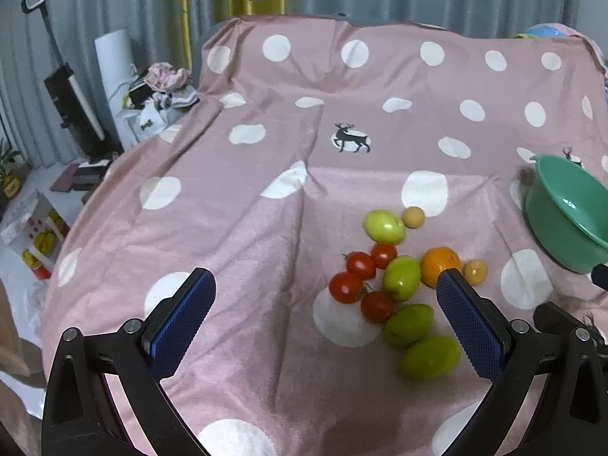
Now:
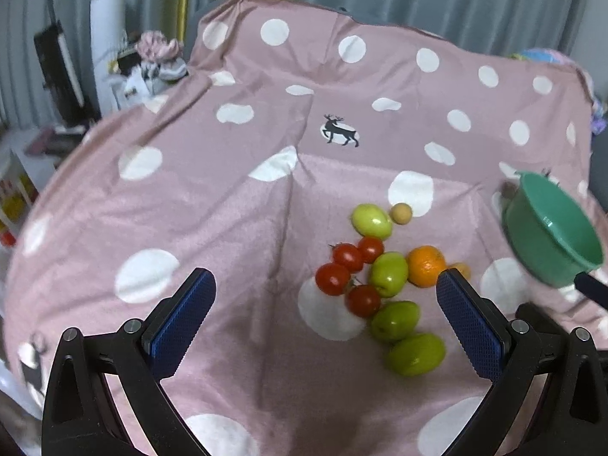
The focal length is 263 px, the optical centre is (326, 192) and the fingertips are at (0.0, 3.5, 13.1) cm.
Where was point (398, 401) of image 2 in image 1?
[413, 403]
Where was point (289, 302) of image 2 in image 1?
[303, 312]
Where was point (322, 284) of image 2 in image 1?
[335, 293]
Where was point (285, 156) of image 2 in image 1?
[294, 172]
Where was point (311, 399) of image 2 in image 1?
[322, 403]
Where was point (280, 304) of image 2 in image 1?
[294, 315]
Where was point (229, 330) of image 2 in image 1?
[247, 342]
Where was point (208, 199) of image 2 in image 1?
[225, 221]
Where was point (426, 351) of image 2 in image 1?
[440, 354]
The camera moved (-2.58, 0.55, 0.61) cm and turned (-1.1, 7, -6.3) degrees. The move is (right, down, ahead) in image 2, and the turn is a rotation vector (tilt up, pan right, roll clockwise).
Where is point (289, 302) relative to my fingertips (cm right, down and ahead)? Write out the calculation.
Match in image 1: (303, 312)
Lens distortion: small
Corrected for the turn = (303, 312) rotated by (1.1, -7, 6.3) degrees = (257, 303)
Parallax in x = 257 - 289 = -32 px
Pixels from centre = 257 - 326 = -69 px
Depth = (focal length * move right - pixels from centre * move ahead) / parallax = (263 * (-2.58) - (-69) * 0.61) / (-32) = (-678.54 - (-42.09)) / (-32) = -636.45 / (-32) = 19.9 cm
Right of the camera ≈ -3.0 cm
Down from the camera ≈ 8.9 cm
From the fingertips = (right, down, depth) - fingertips = (-3.0, 8.9, 19.9) - (0.0, 3.5, 13.1) = (-3.0, 5.4, 6.8) cm
Between the fingers? no
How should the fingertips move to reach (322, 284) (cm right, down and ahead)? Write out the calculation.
Match in image 1: (335, 293)
Lens distortion: small
Corrected for the turn = (335, 293) rotated by (1.1, -7, 6.3) degrees = (292, 286)
Parallax in x = 292 - 322 = -30 px
Pixels from centre = 292 - 326 = -34 px
Depth = (focal length * move right - pixels from centre * move ahead) / parallax = (263 * (-2.58) - (-34) * 0.61) / (-30) = (-678.54 - (-20.74)) / (-30) = -657.8 / (-30) = 21.9 cm
Right of the camera ≈ -0.3 cm
Down from the camera ≈ 8.0 cm
From the fingertips = (right, down, depth) - fingertips = (-0.3, 8.0, 21.9) - (0.0, 3.5, 13.1) = (-0.3, 4.5, 8.8) cm
Between the fingers? no
